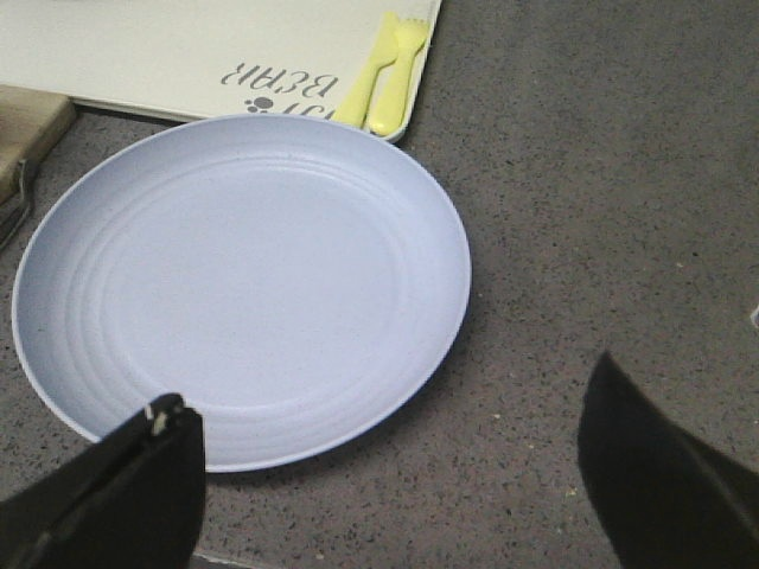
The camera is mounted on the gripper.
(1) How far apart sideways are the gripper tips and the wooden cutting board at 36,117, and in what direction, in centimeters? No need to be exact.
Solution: Left 22 centimeters
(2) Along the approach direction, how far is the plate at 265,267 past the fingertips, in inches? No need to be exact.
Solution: 8 inches
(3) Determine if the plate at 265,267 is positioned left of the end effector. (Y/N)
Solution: Y
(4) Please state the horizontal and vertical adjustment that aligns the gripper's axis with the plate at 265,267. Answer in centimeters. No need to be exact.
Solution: Left 7 centimeters, then down 4 centimeters
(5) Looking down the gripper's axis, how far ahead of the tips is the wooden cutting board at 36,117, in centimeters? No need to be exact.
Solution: 29 centimeters
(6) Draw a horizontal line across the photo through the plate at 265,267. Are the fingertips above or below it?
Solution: Below
